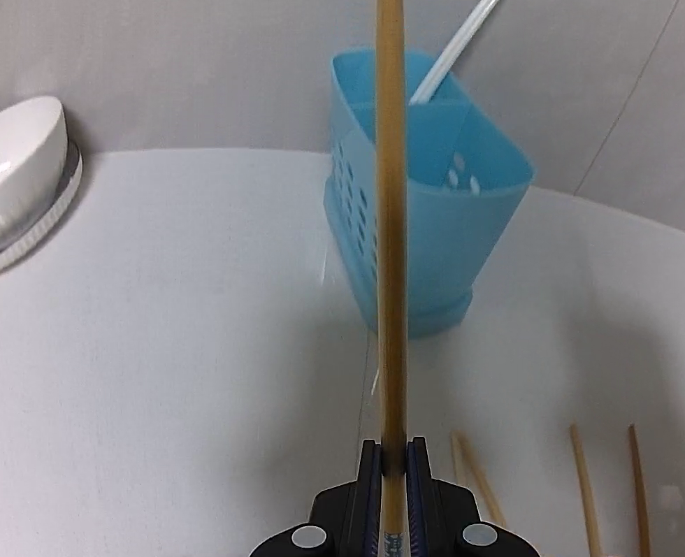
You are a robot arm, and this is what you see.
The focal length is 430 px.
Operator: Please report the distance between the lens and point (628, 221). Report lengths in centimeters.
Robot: 38.9 cm.
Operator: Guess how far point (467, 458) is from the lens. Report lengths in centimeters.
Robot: 24.0 cm.
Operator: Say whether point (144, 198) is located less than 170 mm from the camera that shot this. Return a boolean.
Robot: False
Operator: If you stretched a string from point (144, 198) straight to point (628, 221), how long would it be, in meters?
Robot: 0.486 m.
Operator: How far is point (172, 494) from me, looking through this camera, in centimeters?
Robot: 22.0 cm.
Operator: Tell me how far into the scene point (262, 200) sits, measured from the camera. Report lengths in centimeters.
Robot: 36.5 cm.
